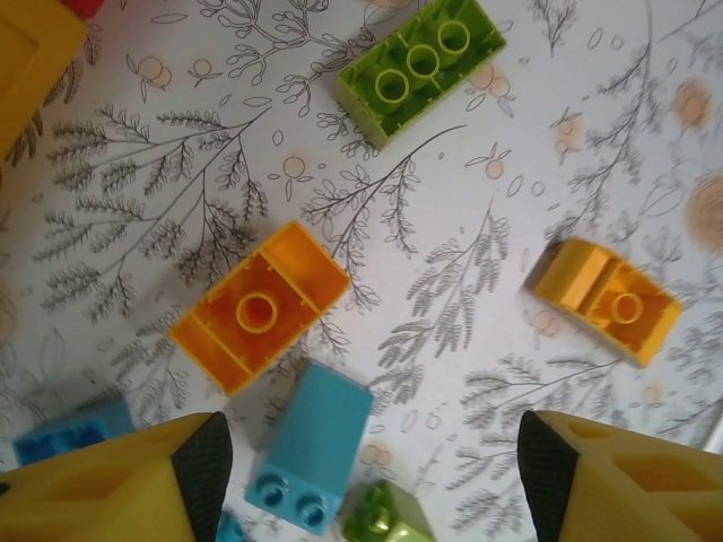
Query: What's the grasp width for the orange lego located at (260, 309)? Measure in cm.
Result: 3.1
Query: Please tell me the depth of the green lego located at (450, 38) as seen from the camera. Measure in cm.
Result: 17.9
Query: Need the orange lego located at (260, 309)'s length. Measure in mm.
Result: 62
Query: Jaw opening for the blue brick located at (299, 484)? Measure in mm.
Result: 31
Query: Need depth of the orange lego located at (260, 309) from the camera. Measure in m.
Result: 0.150
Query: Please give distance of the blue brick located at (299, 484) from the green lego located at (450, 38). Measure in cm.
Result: 18.2
